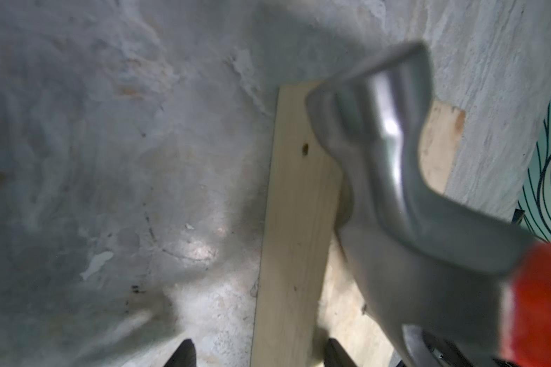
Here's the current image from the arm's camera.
offset from gripper axis to the plank at (309, 298) (centimeters; use signs: + is right and up): [1.9, 2.2]
depth of the plank at (309, 298) (centimeters): 8.8
